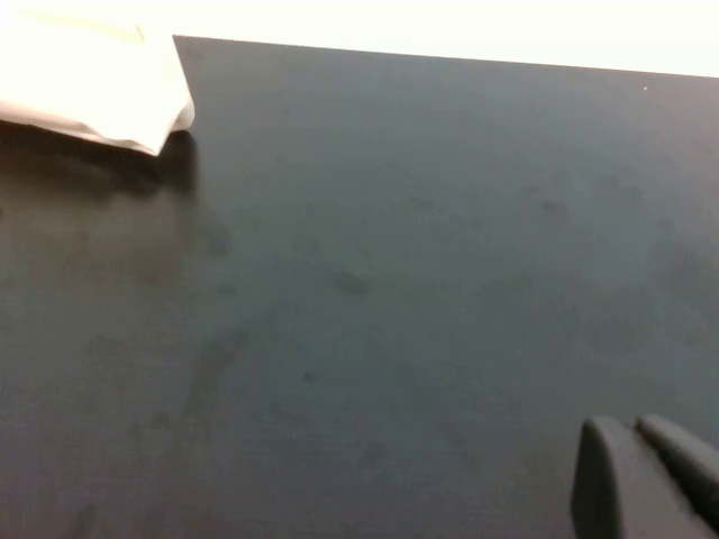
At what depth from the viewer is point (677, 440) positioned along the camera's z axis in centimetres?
10.2

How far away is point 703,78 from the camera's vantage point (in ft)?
1.626

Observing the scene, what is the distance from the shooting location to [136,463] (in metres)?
0.219

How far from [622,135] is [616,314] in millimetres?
165

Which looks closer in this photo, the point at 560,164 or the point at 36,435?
the point at 36,435

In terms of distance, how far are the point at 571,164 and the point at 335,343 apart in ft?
0.653

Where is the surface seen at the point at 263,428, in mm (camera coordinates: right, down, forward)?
(-30, 52, 234)

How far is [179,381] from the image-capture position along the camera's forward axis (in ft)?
0.800

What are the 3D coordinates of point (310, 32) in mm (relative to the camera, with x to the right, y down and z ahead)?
(-27, -169, 468)

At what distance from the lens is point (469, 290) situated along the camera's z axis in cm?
29.9

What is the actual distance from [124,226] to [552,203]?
0.214m

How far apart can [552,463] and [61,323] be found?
0.613 ft

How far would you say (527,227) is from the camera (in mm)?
338

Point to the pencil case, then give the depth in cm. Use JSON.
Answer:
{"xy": [96, 84], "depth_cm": 33.8}

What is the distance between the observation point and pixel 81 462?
21.7 cm

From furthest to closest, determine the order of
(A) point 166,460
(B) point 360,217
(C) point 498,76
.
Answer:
1. (C) point 498,76
2. (B) point 360,217
3. (A) point 166,460

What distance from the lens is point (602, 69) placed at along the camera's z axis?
486 mm
